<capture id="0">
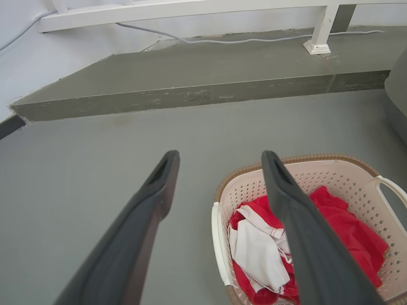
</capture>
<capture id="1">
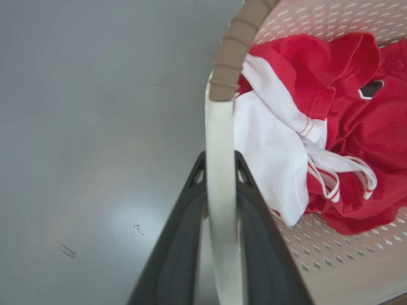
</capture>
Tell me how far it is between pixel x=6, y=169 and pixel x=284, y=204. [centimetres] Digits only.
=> 27.5
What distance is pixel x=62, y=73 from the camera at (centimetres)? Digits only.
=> 20.4
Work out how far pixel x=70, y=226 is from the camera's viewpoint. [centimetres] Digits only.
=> 23.6
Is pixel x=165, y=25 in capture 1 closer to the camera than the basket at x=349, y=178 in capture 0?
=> yes
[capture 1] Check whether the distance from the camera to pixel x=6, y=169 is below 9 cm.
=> no
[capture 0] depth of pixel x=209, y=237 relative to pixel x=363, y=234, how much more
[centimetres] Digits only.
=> 10.0
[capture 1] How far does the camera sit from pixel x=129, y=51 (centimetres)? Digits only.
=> 20.9
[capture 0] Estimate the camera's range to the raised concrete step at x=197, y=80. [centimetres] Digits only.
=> 64.1
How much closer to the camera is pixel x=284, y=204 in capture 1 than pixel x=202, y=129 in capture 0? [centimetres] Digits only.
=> 44.3
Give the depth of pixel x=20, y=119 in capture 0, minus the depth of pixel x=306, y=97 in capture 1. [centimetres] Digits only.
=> 51.5
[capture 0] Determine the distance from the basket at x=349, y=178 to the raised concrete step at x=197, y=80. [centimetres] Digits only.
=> 48.3
